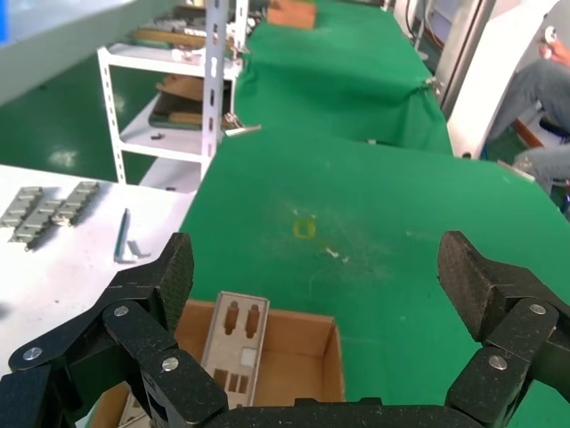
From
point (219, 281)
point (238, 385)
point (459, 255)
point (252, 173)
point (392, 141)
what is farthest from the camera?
point (392, 141)

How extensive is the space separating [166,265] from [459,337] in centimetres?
39.8

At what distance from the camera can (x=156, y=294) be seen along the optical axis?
118 millimetres

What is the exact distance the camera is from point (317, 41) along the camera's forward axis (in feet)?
4.346

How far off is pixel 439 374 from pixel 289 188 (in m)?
0.332

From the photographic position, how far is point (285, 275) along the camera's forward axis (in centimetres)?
46.4

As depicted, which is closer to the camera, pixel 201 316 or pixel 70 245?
pixel 201 316

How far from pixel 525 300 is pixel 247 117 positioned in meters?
1.170

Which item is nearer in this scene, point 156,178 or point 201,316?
point 201,316

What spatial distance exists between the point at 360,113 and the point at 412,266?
2.704ft

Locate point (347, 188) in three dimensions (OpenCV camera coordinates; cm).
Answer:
(10.2, -4.1, 62.9)

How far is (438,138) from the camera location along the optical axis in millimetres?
1193

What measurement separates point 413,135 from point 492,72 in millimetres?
668

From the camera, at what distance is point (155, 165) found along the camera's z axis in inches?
70.83

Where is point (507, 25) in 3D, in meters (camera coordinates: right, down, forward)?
(0.855, -0.726, 1.481)

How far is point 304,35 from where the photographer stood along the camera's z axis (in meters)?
1.369

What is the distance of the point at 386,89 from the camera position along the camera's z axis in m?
1.177

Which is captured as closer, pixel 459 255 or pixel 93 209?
pixel 459 255

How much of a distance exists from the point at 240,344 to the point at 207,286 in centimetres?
11.5

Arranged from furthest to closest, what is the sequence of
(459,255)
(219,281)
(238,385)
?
(219,281) → (238,385) → (459,255)

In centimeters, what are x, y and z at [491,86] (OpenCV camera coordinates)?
(86.9, -53.9, 162.3)

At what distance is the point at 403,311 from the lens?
0.445 m

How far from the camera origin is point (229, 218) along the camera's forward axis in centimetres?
53.0
